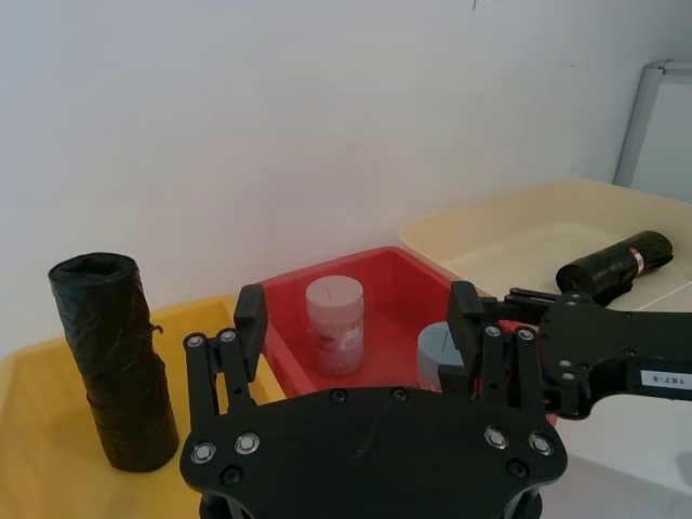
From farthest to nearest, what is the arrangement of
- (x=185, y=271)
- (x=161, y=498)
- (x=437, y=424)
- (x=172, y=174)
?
1. (x=185, y=271)
2. (x=172, y=174)
3. (x=161, y=498)
4. (x=437, y=424)

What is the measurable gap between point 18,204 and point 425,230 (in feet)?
1.387

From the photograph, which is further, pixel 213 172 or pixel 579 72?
pixel 579 72

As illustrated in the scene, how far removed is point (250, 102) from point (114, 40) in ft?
0.406

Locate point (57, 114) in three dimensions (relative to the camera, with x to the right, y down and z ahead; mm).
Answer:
(-240, -115, 349)

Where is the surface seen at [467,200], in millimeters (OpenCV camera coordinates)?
(176, -77, 625)

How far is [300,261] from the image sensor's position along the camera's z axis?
52.5 centimetres

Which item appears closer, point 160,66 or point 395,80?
point 160,66

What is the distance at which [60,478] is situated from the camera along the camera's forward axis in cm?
28.7

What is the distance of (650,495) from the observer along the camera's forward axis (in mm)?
288

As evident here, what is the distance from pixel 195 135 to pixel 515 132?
448mm

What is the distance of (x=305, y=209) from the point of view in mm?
500

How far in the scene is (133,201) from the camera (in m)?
0.404

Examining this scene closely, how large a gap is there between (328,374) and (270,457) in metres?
0.276

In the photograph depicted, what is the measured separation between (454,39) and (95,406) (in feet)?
1.691

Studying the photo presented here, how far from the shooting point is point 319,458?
0.344ft

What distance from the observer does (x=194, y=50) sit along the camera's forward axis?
0.379m

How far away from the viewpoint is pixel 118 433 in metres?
0.273

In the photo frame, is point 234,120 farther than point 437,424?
Yes

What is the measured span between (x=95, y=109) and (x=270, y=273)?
0.242m

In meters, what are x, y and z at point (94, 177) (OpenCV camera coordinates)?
(-0.228, -0.068, 0.380)

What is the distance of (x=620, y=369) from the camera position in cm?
19.0

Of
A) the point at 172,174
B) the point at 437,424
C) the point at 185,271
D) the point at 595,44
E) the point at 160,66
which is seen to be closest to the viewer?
the point at 437,424
